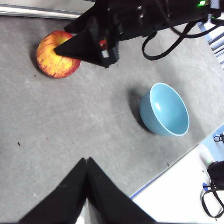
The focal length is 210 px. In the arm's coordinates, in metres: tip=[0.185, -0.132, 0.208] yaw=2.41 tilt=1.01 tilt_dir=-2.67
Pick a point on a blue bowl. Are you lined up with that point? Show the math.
Blue bowl: pixel (164, 110)
Spot straight below the gripper: (10, 207)
Gap right in the image: about 0.314 m
Gap up in the image: about 0.232 m
Image right, in the arm's axes = (cos(yaw), sin(yaw)) = (cos(2.41), sin(2.41)) = (-0.744, 0.668)
Image up, in the arm's axes = (-sin(yaw), cos(yaw)) = (-0.668, -0.744)
Move = gap right * image right + gap up * image up = 0.314 * (-0.744, 0.668) + 0.232 * (-0.668, -0.744) = (-0.389, 0.037) m
Goal = tip + move = (0.185, -0.132) + (-0.389, 0.037) = (-0.204, -0.095) m
Length of the move = sqrt((-0.389)^2 + 0.037^2) = 0.391 m
Lined up (within 0.02 m)? 0.391 >= 0.02, so no
